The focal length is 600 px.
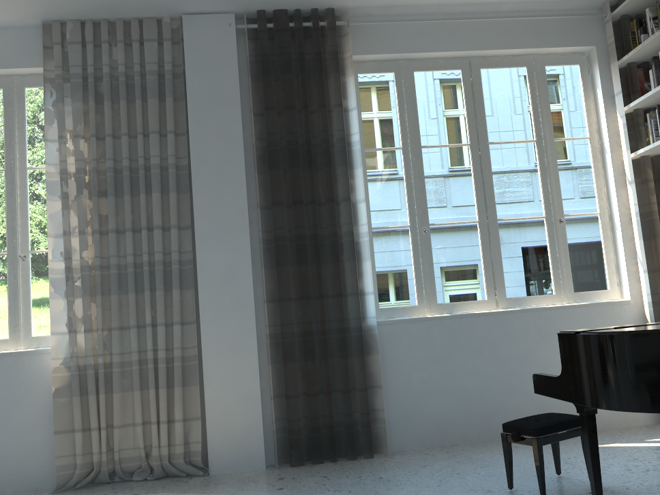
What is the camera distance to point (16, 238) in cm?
426

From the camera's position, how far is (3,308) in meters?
4.20

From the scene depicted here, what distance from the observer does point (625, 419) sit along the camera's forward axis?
4.42 m

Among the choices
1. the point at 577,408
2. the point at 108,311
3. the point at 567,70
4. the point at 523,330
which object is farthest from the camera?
the point at 567,70

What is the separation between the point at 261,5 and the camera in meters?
4.35

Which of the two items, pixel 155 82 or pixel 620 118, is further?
pixel 620 118

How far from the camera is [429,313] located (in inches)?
176

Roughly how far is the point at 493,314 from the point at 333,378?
4.12ft

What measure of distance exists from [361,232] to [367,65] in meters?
1.33

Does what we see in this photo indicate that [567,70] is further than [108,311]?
Yes

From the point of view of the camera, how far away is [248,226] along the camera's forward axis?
421 cm

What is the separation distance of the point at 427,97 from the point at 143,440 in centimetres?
323

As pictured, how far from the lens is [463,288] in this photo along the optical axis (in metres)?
4.53

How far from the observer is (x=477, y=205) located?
4624 millimetres

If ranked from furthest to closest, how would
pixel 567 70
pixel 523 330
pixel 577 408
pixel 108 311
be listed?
pixel 567 70 > pixel 523 330 > pixel 108 311 > pixel 577 408

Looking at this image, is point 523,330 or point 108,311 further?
point 523,330

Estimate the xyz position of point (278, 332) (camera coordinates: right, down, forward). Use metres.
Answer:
(-0.36, 0.60, 4.24)

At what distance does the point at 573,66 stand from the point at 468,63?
858 millimetres

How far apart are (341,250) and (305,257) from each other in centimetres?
30

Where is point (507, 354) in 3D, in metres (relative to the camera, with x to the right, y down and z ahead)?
(1.29, 0.78, 4.40)

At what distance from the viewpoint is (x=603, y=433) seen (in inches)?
167

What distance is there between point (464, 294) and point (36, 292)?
3.09m

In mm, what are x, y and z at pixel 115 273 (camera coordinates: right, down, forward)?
(-1461, 174, 4112)
